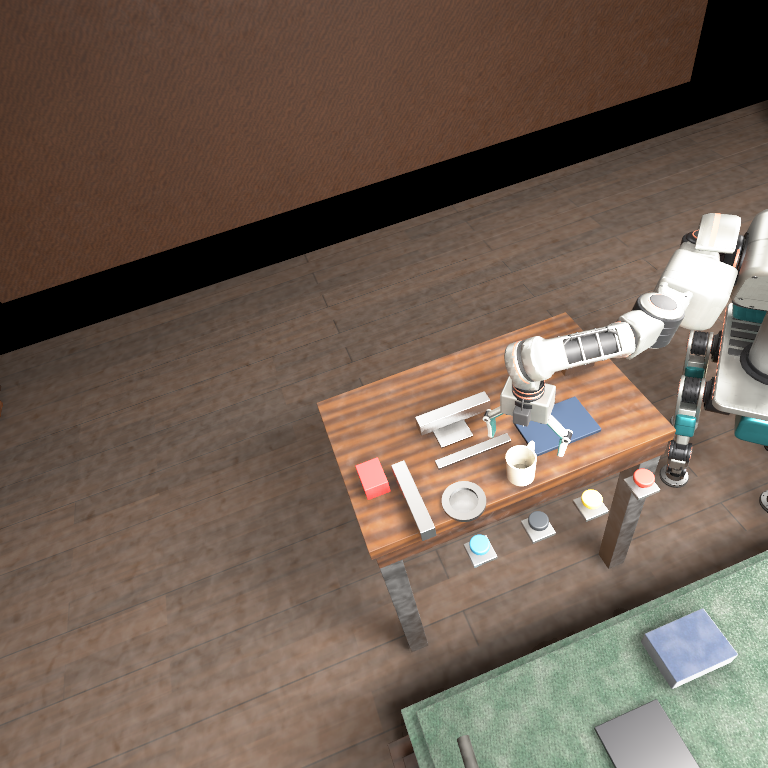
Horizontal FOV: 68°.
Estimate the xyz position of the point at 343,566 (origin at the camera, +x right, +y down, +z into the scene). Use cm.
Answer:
(-14.9, 67.2, 207.6)

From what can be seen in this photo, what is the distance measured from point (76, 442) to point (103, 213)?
5.215ft

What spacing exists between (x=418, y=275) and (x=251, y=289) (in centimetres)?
99.8

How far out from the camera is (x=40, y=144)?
124.72 inches

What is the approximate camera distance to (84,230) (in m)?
3.556

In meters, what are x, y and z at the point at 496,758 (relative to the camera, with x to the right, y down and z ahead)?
(0.221, 0.737, 1.110)

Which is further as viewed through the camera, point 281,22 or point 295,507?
point 281,22

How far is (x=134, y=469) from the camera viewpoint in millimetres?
2553

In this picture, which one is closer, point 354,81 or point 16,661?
point 16,661

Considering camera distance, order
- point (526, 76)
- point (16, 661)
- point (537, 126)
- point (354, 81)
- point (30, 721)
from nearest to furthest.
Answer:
point (30, 721) < point (16, 661) < point (354, 81) < point (526, 76) < point (537, 126)

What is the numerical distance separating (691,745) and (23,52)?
3845mm

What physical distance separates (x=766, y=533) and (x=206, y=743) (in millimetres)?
1954

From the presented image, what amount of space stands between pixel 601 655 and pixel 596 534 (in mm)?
855

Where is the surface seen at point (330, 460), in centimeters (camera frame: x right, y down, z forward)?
(-22.9, 32.7, 241.1)

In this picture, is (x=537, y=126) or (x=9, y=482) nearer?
(x=9, y=482)

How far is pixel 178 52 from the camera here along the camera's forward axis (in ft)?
10.137

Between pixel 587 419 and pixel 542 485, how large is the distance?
21.7 cm

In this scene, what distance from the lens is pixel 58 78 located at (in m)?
2.994

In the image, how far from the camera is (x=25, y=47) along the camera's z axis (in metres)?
2.865

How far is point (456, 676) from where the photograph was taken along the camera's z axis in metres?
1.768

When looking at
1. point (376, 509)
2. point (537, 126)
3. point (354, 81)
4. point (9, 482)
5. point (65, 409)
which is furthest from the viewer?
point (537, 126)

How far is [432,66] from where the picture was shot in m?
3.576

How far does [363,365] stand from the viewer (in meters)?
2.768
